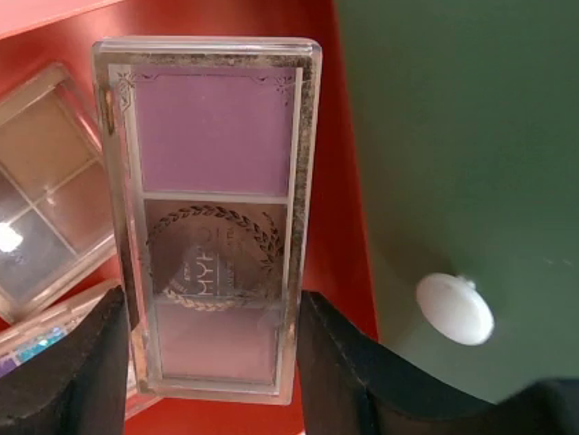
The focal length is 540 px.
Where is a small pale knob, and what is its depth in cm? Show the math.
Location: (455, 309)
Edges: (432, 275), (477, 344)
Apparent span = √((477 − 432)² + (344 − 275)²) = 82 px
Physical span ≈ 2.2 cm
Depth = focal length × physical span ÷ apparent span = 540 × 2.2 ÷ 82 = 14.5 cm
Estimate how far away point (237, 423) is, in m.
0.226
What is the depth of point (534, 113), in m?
0.102
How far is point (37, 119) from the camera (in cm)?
17.2
